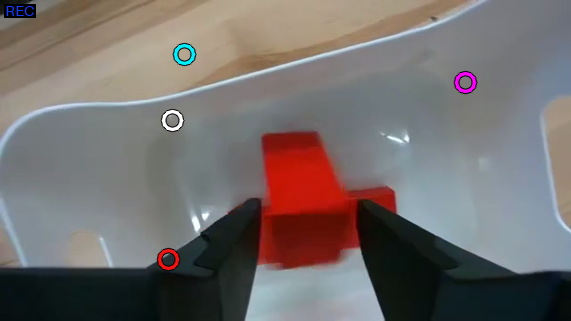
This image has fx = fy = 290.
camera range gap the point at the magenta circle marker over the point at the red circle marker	10.3 centimeters
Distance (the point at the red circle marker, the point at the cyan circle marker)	12.9 centimeters
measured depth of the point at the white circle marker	16.1 centimeters
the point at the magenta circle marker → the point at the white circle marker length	16.8 centimeters
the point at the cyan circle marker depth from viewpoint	15.9 centimeters
